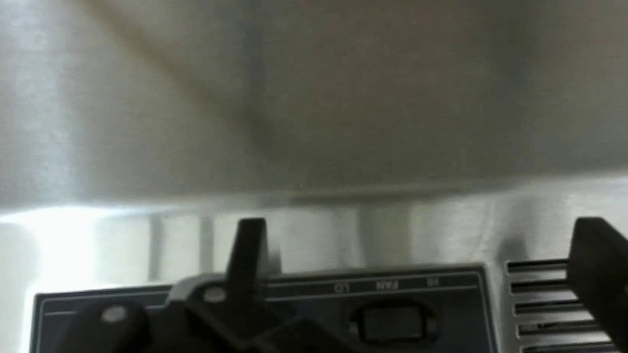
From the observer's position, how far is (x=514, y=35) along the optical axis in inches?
5.63

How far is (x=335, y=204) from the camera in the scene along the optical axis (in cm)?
19.0

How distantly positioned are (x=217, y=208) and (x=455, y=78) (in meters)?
0.09

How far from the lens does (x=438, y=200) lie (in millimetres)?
191

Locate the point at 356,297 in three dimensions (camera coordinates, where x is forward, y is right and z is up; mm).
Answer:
(181, 14, -39)

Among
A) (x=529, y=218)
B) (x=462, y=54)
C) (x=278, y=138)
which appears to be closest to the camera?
(x=462, y=54)

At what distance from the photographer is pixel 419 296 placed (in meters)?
0.18

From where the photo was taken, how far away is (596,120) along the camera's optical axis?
0.556ft

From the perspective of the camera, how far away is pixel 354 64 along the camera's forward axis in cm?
14.8

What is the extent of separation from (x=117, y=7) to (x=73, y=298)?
9.8 cm

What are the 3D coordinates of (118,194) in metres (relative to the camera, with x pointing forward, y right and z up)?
(0.185, -0.064, -0.006)

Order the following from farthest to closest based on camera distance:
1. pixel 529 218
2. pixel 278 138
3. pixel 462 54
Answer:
pixel 529 218, pixel 278 138, pixel 462 54

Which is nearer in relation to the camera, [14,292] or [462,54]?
[462,54]

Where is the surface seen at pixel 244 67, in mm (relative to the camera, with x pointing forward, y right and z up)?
(147, -18, 28)

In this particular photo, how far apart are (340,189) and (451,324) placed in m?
0.06

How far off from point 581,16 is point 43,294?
176 mm

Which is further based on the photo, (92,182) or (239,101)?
(92,182)

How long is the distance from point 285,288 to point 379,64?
0.08 meters

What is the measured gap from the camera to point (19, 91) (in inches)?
5.88

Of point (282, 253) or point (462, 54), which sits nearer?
point (462, 54)

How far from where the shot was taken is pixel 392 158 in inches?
6.99

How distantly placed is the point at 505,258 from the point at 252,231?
0.09 metres

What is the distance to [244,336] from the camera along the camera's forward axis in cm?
9.6
